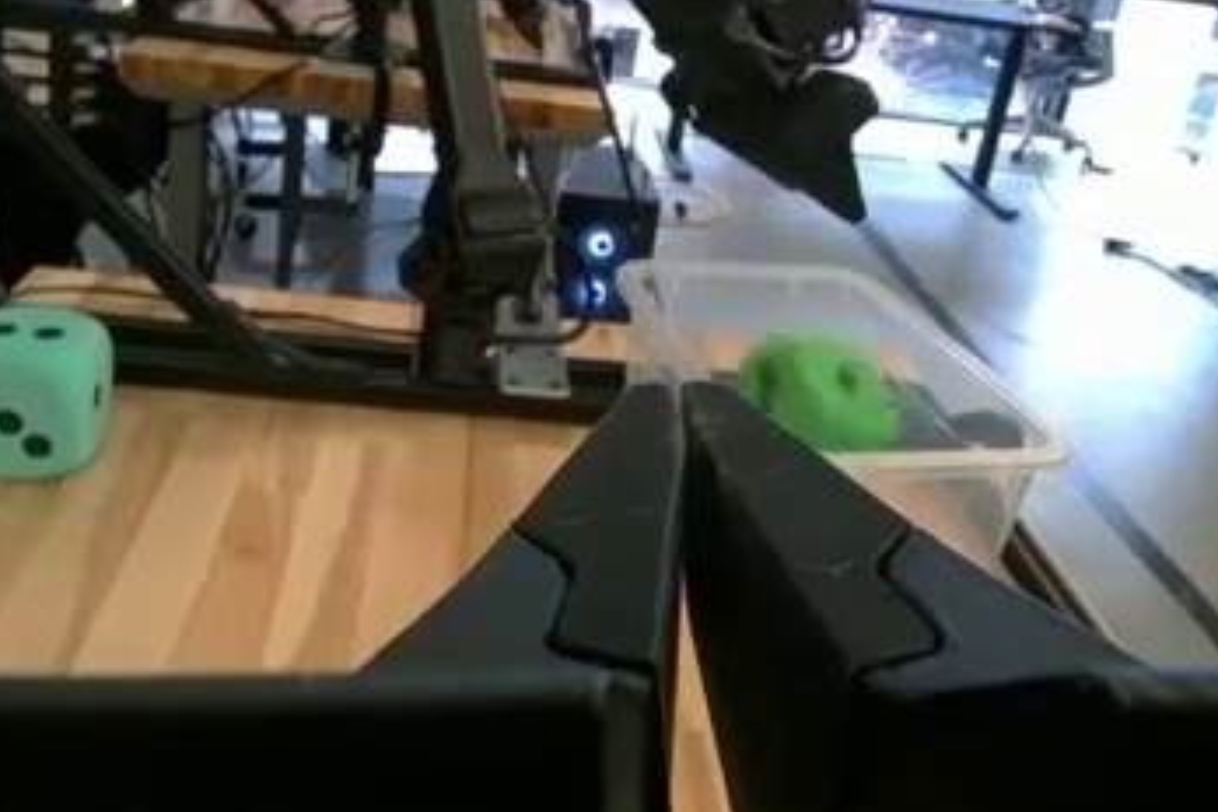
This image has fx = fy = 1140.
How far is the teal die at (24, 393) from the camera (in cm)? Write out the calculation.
Physical span: about 10.0 cm
Edges: (24, 309), (24, 477)
Apparent span = 477 - 309 = 168 px
Depth = focal length * physical span / apparent span = 1140 * 10.0 / 168 = 67.9 cm
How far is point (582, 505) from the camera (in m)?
0.078
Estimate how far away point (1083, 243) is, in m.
4.264
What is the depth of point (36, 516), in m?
0.644
